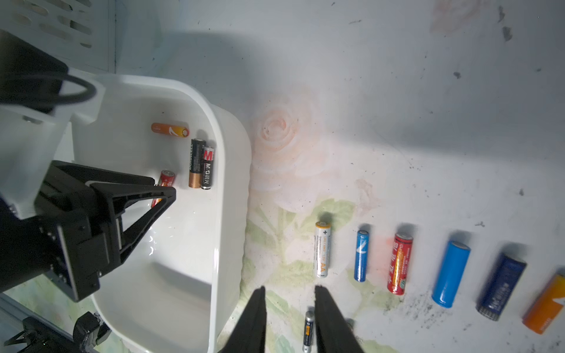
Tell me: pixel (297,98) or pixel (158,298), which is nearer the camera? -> Pixel (297,98).
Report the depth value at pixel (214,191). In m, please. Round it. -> About 0.22m.
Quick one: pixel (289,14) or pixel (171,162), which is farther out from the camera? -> Pixel (171,162).
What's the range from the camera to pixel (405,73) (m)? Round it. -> About 0.15m.
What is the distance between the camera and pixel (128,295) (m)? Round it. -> About 0.24m.
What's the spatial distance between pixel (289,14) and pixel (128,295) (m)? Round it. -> About 0.33m.
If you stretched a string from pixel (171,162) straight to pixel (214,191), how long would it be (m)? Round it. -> About 0.07m.
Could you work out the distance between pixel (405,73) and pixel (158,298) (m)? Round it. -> About 0.34m.
